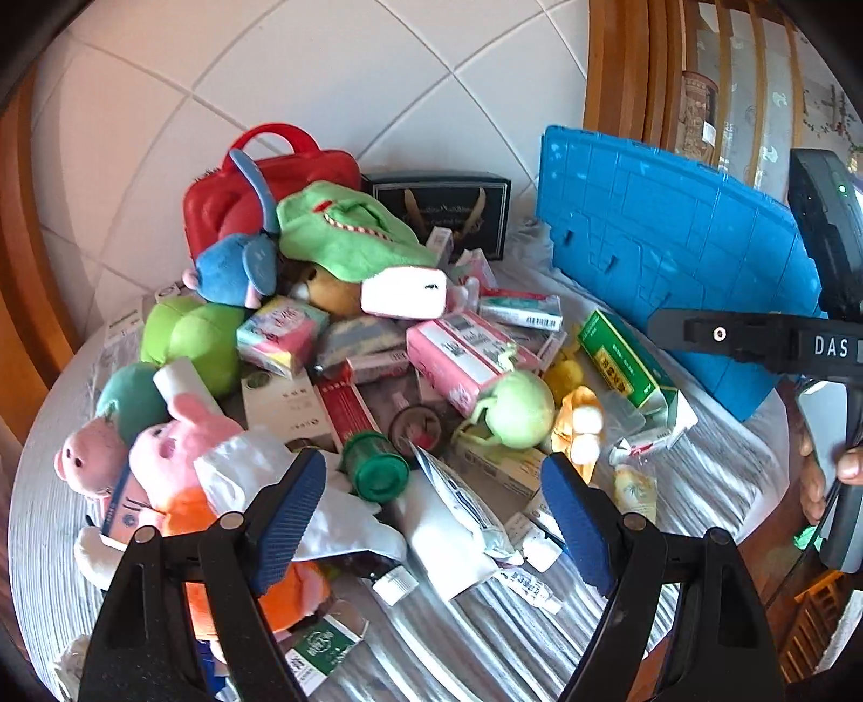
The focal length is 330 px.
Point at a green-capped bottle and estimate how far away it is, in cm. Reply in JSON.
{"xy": [375, 467], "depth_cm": 21.2}
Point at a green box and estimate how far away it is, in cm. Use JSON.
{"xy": [628, 364], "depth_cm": 33.9}
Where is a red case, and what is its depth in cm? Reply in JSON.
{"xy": [269, 178], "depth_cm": 37.8}
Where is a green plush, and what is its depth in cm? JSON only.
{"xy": [345, 232], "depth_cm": 33.7}
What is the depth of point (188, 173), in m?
0.456
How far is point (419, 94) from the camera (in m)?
0.568
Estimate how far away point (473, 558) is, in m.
0.193
